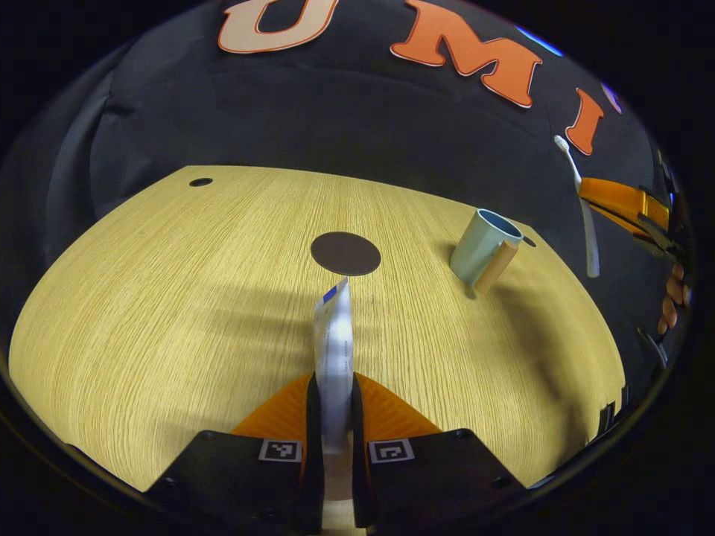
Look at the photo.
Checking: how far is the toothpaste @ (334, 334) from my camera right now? About 132 mm from the camera.
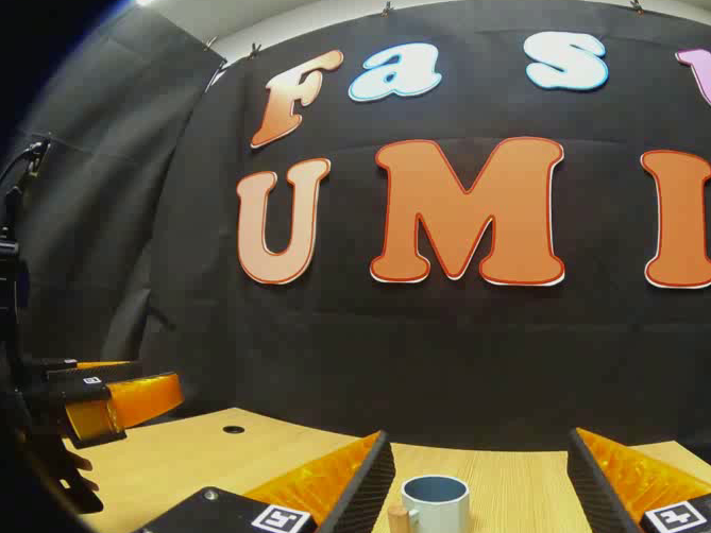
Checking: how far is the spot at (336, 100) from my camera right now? About 815 mm from the camera.
